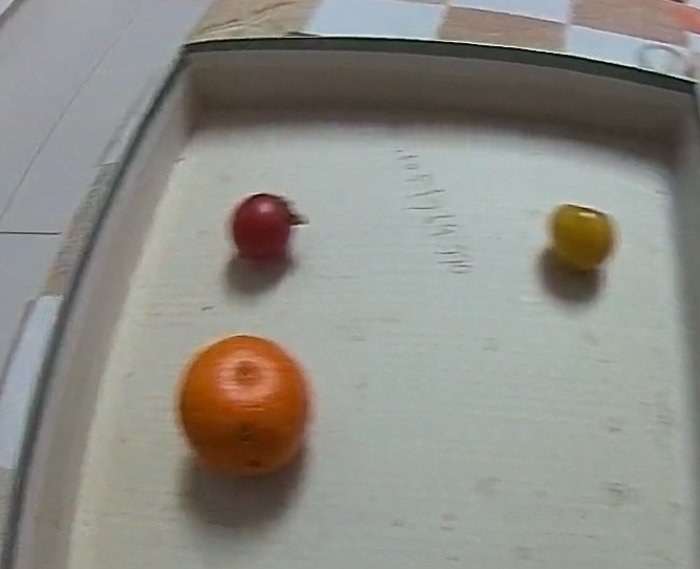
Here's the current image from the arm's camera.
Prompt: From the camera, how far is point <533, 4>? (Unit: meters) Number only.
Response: 0.314

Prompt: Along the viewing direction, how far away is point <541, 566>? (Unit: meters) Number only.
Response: 0.164

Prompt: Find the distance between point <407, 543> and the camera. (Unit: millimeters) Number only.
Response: 172

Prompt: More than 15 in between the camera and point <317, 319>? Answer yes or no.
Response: no

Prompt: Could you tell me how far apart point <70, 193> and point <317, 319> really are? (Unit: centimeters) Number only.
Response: 101.7

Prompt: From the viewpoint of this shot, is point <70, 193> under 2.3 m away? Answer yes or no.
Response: yes

